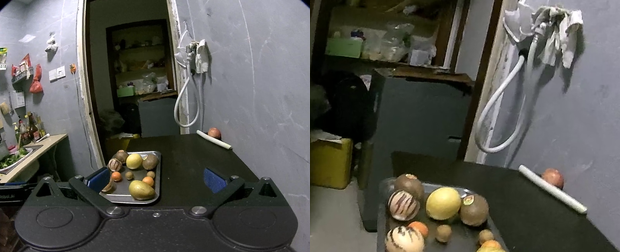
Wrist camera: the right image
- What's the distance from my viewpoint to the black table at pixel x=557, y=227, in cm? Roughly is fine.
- 60cm
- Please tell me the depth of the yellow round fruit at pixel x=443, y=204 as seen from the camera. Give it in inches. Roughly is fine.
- 19in
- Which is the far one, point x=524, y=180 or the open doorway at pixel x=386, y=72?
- The open doorway at pixel x=386, y=72
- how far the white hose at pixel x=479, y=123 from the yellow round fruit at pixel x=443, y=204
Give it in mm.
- 500mm
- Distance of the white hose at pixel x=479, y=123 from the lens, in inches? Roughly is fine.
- 38in
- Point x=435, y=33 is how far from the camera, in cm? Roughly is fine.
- 225cm
